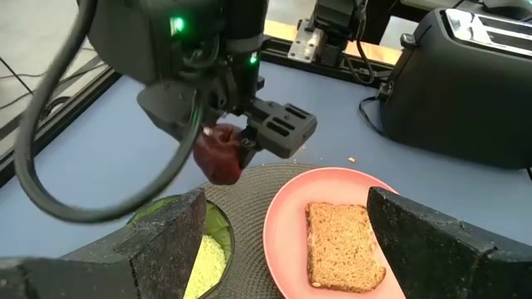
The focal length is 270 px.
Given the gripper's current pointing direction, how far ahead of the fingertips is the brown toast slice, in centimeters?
around 13.9 cm
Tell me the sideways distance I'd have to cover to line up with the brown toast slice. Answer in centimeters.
right: 7.4 cm
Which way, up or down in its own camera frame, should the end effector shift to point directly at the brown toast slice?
down
